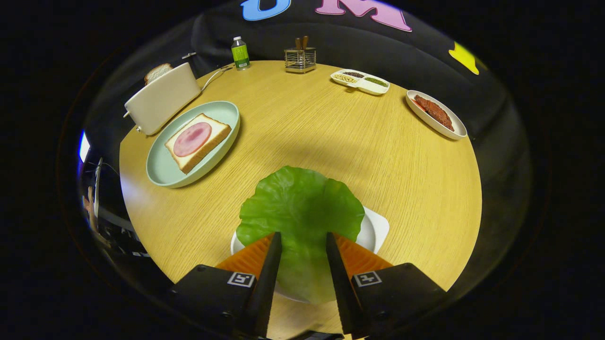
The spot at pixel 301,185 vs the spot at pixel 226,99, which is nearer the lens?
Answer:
spot at pixel 301,185
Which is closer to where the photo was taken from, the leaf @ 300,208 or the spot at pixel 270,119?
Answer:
leaf @ 300,208
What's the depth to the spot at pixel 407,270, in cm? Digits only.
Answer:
6.0
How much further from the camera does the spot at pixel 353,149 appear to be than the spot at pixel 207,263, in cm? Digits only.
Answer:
8.7
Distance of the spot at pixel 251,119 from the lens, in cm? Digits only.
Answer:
26.2
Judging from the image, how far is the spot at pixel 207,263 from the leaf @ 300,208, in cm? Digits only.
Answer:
14.7
